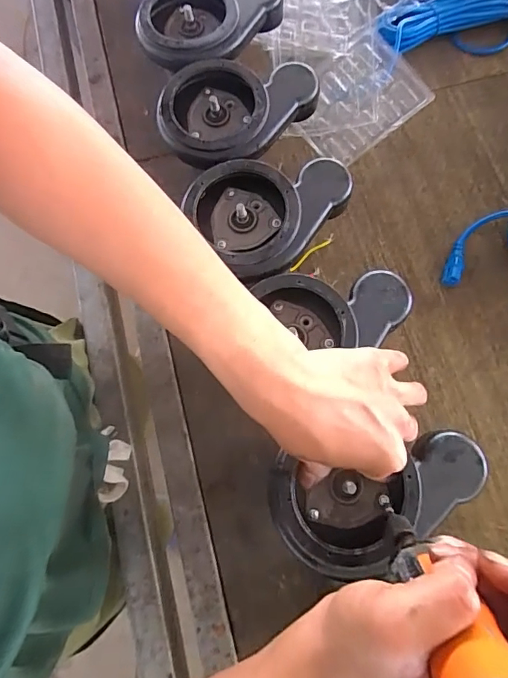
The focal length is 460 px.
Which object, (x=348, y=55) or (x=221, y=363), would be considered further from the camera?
(x=348, y=55)

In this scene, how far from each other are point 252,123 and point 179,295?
0.899 ft

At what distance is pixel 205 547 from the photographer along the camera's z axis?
1.787 feet

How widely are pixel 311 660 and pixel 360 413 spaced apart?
129 mm

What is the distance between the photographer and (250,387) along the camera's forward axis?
0.279m

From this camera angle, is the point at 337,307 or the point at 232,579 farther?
the point at 232,579

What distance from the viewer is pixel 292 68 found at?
459mm

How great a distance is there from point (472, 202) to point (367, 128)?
0.608 ft

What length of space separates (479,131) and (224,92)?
414mm

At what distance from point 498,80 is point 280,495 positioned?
0.712 meters

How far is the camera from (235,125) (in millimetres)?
469

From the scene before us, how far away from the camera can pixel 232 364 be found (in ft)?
0.899

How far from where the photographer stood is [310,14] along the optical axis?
63.3cm

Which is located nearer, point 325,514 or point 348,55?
point 325,514

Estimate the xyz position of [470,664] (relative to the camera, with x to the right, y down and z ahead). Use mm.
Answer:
(88, 130, 198)

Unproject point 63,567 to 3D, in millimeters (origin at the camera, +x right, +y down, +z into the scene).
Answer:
(-159, 190, 430)

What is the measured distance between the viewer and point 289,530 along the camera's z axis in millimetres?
365

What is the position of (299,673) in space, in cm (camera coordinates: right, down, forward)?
(2.4, 16.2, 24.8)

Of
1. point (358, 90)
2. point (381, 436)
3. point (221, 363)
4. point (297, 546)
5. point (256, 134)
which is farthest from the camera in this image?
point (358, 90)

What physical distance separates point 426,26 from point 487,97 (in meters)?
0.148

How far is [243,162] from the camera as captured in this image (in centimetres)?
43.0

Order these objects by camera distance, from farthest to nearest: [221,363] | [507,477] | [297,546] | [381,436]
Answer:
[507,477] → [297,546] → [381,436] → [221,363]

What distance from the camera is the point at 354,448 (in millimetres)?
299
